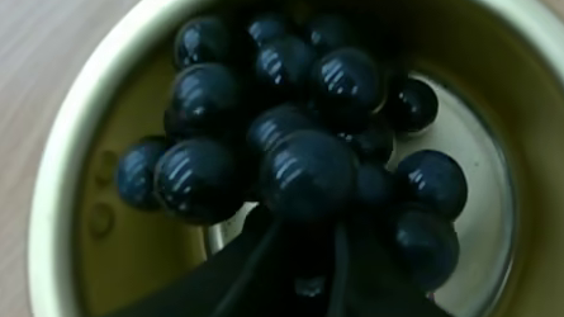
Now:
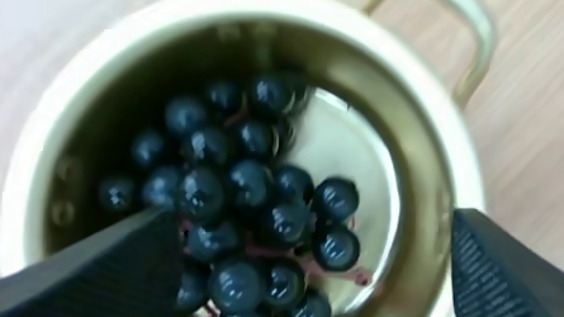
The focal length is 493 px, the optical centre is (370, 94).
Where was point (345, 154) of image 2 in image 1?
[443, 139]
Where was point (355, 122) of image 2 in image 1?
[456, 99]
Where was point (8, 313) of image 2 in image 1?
on the gripper
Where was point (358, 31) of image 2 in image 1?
out of view
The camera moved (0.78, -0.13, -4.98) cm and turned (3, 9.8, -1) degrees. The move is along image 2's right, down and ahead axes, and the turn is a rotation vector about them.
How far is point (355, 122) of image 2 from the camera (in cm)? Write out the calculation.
Match in image 1: (456, 99)
Lens distortion: small
Without the rotation = (456, 99) rotated by (-3, -9.8, 1) degrees = (371, 125)
Parallax in x = 371 - 355 = 16 px
Pixels from centre = 371 - 370 = 1 px
Depth = (focal length * move right - pixels from centre * move ahead) / parallax = (493 * 0.78 - 1 * (-4.98)) / 16 = (384.54 - (-4.98)) / 16 = 389.52 / 16 = 24.3 cm
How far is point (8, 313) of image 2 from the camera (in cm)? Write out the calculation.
Match in image 1: it moves with the camera, so can't triangulate
Estimated depth ~ 6.4 cm
